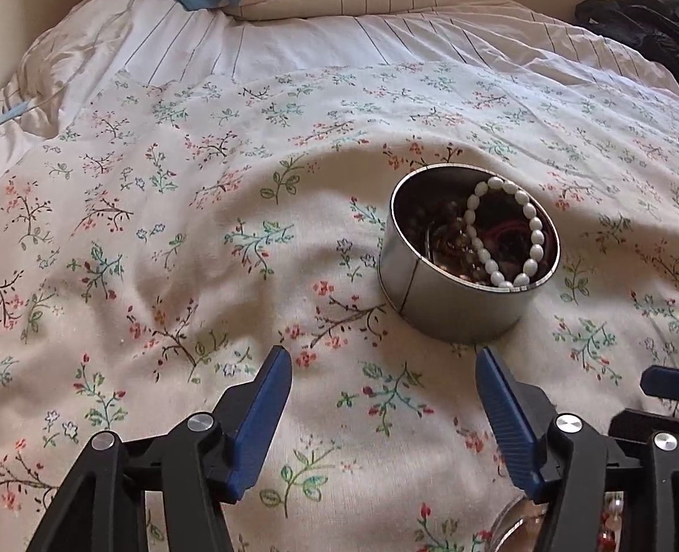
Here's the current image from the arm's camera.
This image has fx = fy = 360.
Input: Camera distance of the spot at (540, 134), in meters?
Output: The camera is 0.301m from the spot at (540, 134).
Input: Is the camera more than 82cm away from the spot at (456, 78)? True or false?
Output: False
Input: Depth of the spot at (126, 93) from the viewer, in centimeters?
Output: The spot at (126, 93) sits about 40.9cm away.
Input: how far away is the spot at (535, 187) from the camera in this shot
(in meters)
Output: The spot at (535, 187) sits about 0.224m away.
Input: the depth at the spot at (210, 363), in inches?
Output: About 7.3in from the camera.
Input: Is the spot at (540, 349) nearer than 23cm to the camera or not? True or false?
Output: True
